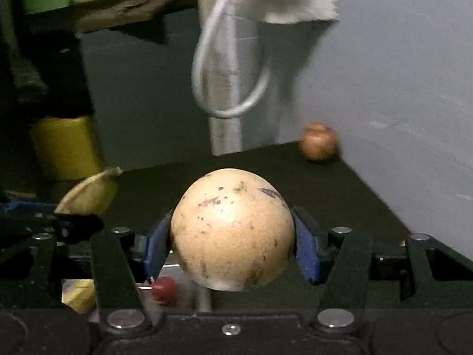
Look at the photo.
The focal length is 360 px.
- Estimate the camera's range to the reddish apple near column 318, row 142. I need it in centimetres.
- 58.0 cm from the camera.
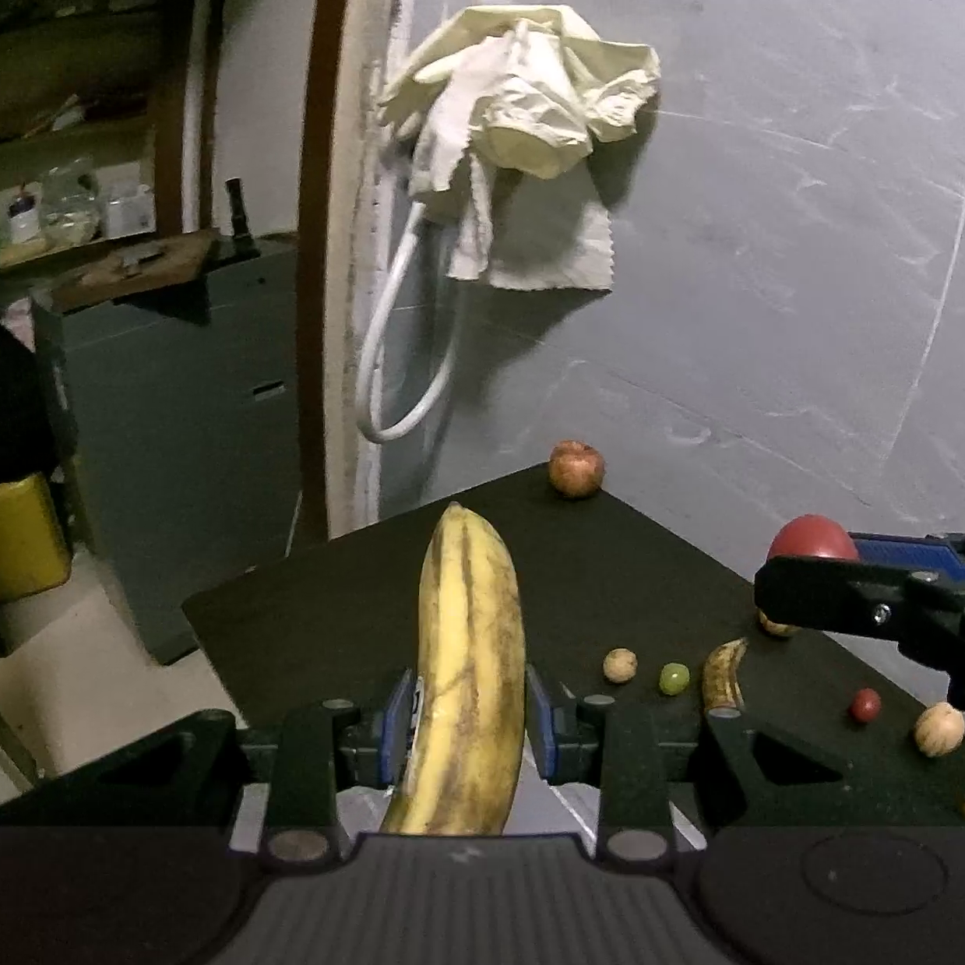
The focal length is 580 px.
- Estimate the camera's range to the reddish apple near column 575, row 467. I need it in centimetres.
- 63.6 cm from the camera.
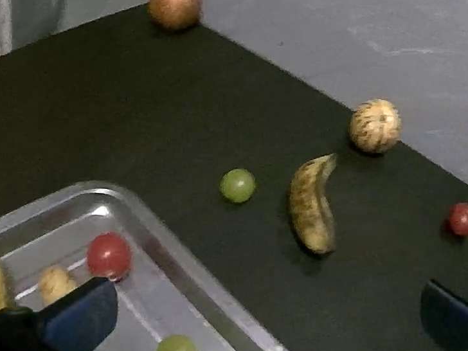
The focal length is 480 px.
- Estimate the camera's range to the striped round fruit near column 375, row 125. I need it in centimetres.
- 45.7 cm from the camera.
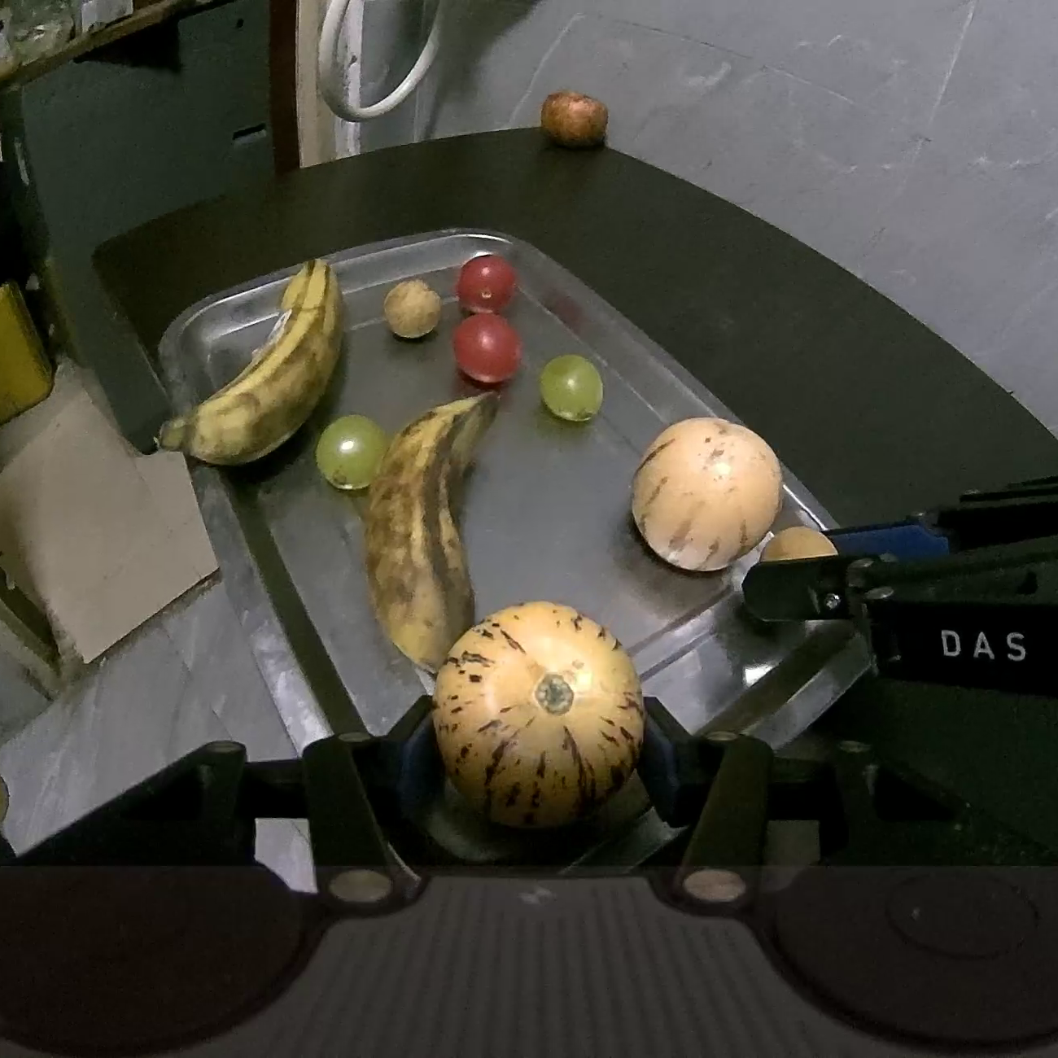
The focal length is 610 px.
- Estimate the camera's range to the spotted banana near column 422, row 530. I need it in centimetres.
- 17.2 cm from the camera.
